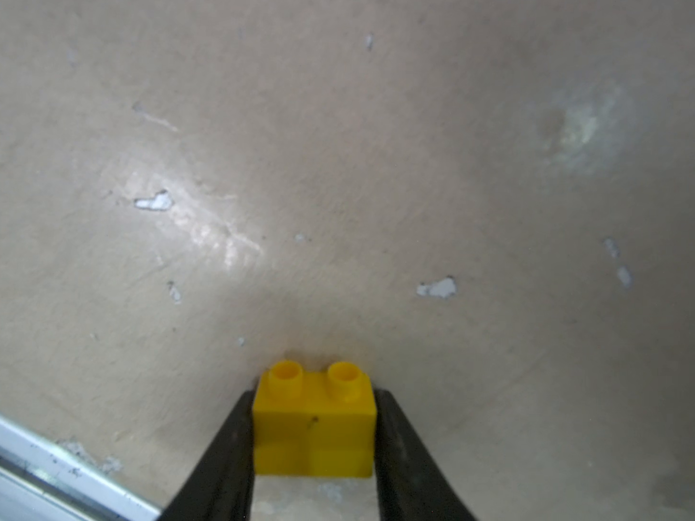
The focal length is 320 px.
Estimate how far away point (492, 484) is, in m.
0.105
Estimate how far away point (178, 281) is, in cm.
9.0
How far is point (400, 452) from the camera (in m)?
0.071
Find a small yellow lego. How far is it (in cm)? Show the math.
Position in the image: (314, 410)
Endpoints: (253, 417), (375, 420)
Apparent size = sqrt((375 - 253)**2 + (420 - 417)**2) = 122 px
True size ~ 3.1 cm
Depth = focal length * true size / apparent size = 320 * 3.1 / 122 = 8.1 cm
